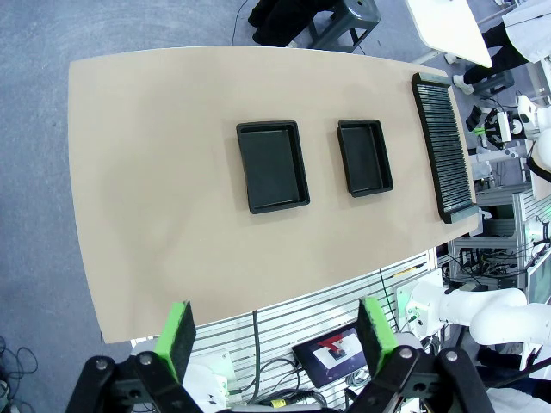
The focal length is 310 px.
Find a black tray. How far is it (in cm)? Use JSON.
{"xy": [269, 144], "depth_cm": 67.1}
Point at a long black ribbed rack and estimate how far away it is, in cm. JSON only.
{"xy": [452, 185], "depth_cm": 88.6}
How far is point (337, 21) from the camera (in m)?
1.474
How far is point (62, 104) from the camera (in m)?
1.199
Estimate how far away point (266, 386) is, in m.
0.786
